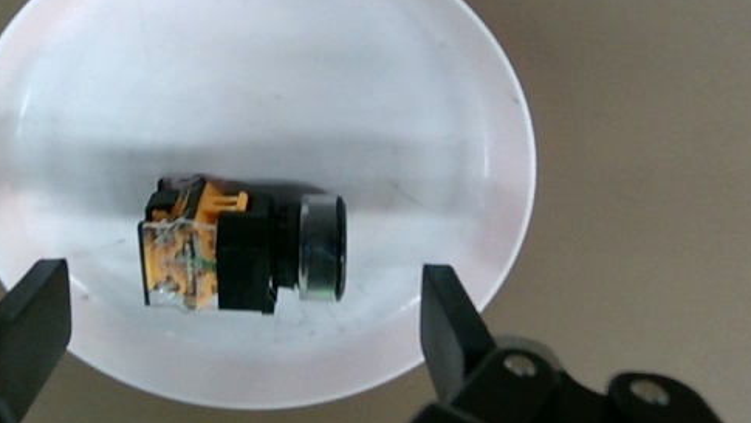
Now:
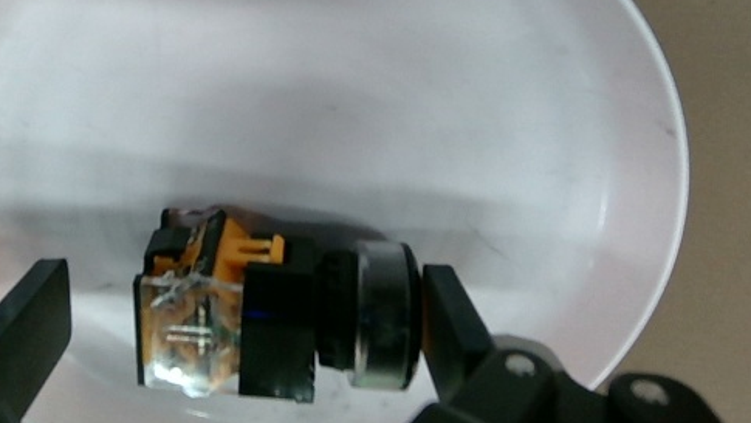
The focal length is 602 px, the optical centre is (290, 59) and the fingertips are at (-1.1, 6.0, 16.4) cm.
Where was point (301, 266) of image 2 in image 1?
[258, 212]
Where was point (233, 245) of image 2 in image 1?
[209, 200]
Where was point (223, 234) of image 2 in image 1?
[203, 194]
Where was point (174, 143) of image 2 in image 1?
[164, 126]
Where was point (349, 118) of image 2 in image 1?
[291, 103]
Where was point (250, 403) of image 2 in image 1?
[227, 314]
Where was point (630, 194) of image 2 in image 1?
[502, 147]
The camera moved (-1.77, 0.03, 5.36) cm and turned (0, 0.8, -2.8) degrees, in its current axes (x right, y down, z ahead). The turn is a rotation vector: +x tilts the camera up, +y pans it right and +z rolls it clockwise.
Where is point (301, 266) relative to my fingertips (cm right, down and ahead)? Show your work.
In image 1: (258, 212)
Lens distortion: small
With the camera's turn undone = (258, 212) rotated by (0, -0.8, 2.8) degrees = (242, 210)
Parallax in x = 242 − 301 = -59 px
Pixels from centre = 242 − 290 = -48 px
Depth = (focal length × move right − pixels from centre × move ahead) ÷ parallax = (602 × (-1.77) − (-48) × 5.36) ÷ (-59) = (-1065.54 − (-257.28)) ÷ (-59) = -808.26 ÷ (-59) = 13.7 cm
Right of the camera = (x − centre x) × depth ÷ focal length = (301 − 290) × 13.7 ÷ 602 = 0.3 cm
Down from the camera = (y − centre y) × depth ÷ focal length = (266 − 59) × 13.7 ÷ 602 = 4.7 cm
Offset = (right, down, depth) − fingertips = (0.3, 4.7, 13.7) − (-1.1, 6.0, 16.4) = (1.4, -1.3, -2.7) cm
Would the fingertips close on that exact spot? maybe
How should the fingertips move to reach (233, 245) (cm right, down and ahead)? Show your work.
In image 1: (209, 200)
Lens distortion: small
With the camera's turn undone = (209, 200) rotated by (0, -0.8, 2.8) degrees = (194, 196)
Parallax in y = 196 − 245 = -49 px
Pixels from centre = 196 − 59 = 137 px
Depth = (focal length × move down − pixels from centre × move ahead) ÷ parallax = (602 × 0.03 − 137 × 5.36) ÷ (-49) = (18.06 − 734.32) ÷ (-49) = -716.26 ÷ (-49) = 14.6 cm
Right of the camera = (x − centre x) × depth ÷ focal length = (233 − 290) × 14.6 ÷ 602 = -1.4 cm
Down from the camera = (y − centre y) × depth ÷ focal length = (245 − 59) × 14.6 ÷ 602 = 4.5 cm
Offset = (right, down, depth) − fingertips = (-1.4, 4.5, 14.6) − (-1.1, 6.0, 16.4) = (-0.3, -1.5, -1.8) cm
Would the fingertips close on that exact spot? maybe
